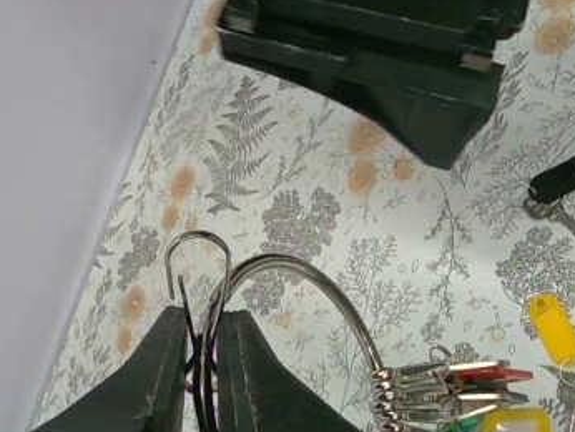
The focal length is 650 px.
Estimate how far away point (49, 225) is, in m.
0.801
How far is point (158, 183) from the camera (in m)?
0.761
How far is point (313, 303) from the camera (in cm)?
55.4
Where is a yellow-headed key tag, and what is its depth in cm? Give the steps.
Pixel: (564, 344)
Endpoints: (538, 294), (573, 365)
Size in the image = √((573 − 538)² + (365 − 294)²) = 79 px
Physical size ≈ 4.9 cm
Distance = focal length × physical size / size in the image = 650 × 4.9 / 79 = 40.3 cm
